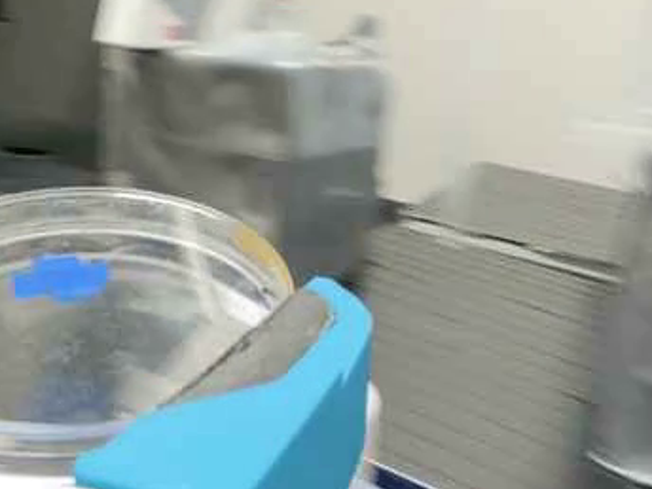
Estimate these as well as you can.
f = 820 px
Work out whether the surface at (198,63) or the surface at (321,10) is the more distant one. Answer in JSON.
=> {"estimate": "surface at (321,10)"}
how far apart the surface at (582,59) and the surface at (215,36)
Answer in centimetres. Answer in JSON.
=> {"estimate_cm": 74.4}
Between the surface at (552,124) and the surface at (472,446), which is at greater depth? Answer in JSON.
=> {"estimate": "surface at (552,124)"}
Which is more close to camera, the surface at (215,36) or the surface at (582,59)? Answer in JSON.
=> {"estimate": "surface at (215,36)"}
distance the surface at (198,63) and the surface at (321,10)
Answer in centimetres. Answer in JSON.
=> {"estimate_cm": 89.4}
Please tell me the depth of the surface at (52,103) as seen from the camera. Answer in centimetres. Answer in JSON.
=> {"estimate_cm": 123.8}
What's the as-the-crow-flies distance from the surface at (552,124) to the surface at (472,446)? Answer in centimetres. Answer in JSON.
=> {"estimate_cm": 78.1}
